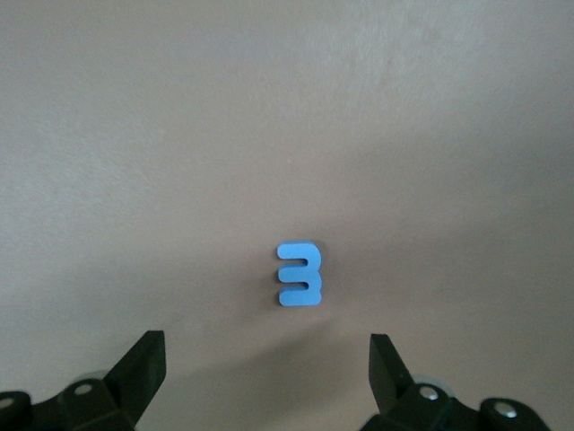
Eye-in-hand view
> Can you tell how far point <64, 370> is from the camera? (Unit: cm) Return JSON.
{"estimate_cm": 21.3}
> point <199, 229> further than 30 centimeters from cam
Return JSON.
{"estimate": false}
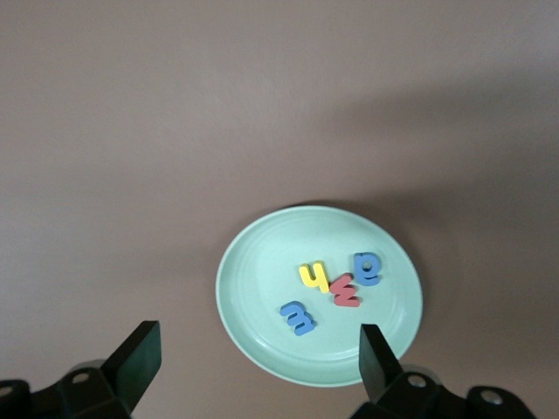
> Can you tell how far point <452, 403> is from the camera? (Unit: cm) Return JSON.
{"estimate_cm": 10.1}
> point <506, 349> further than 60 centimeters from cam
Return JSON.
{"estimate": false}
